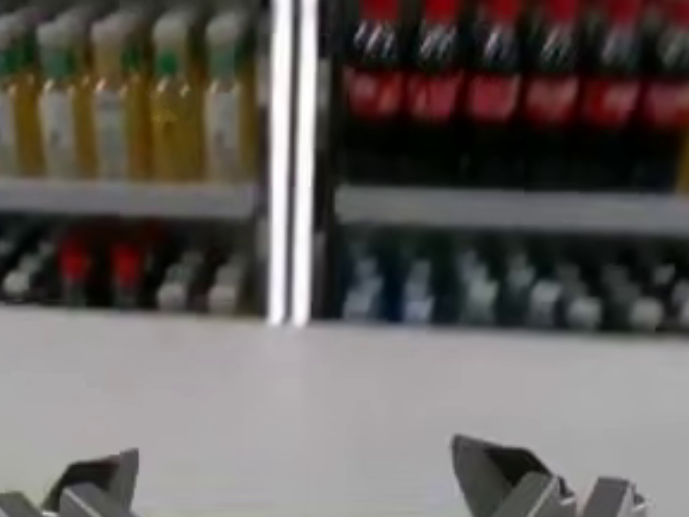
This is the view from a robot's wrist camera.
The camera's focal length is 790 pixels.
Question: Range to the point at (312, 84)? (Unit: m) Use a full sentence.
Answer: The distance from the camera to the point at (312, 84) is 0.861 meters.

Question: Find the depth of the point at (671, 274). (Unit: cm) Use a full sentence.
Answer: The point at (671, 274) lies at roughly 118.5 centimeters from the camera.

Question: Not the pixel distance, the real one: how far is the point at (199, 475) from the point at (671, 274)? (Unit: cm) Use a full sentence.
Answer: The distance separating the point at (199, 475) and the point at (671, 274) is roughly 99.8 centimeters.

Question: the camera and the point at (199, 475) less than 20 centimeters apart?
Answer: No

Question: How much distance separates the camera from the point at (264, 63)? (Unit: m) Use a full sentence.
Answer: The distance from the camera to the point at (264, 63) is 0.858 meters.

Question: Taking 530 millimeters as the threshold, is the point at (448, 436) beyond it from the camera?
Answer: No

